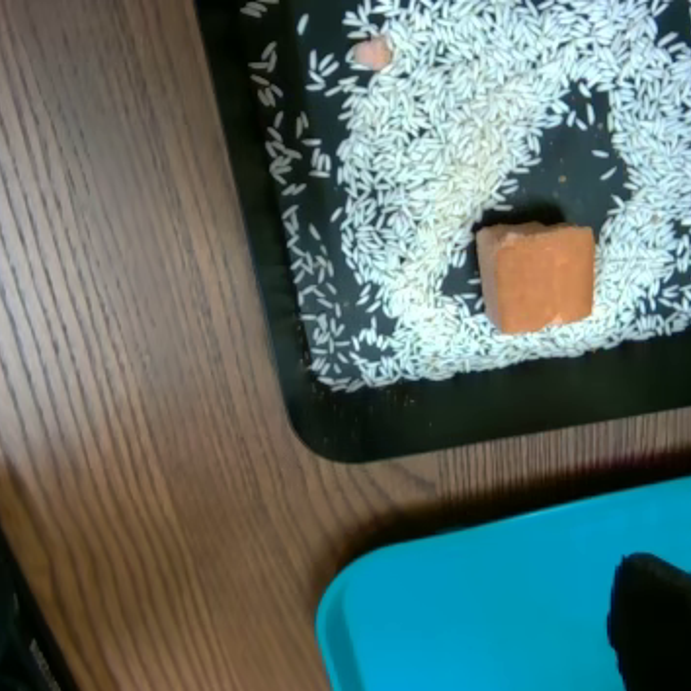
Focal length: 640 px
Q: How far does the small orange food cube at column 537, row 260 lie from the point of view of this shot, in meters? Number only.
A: 0.223
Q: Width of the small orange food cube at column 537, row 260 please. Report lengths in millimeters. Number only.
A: 39
